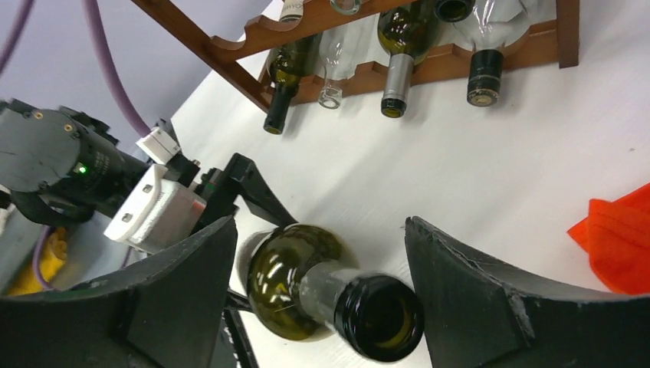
is the dark wine bottle seen at (292,57) on the gripper's right side
Reply YES or NO. NO
If the hand keeps moving straight where it points, how far until the fingertips are level with the orange cloth seen at (610,234) (cm)? 1.8 centimetres
Along the approach vector, what's the offset from the TCP to the dark wine bottle seen at (292,57) (cm)? 37.7 centimetres
Would moving the gripper 9.2 centimetres in its pointing direction leave it still before the wine rack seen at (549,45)? Reply YES or NO. YES
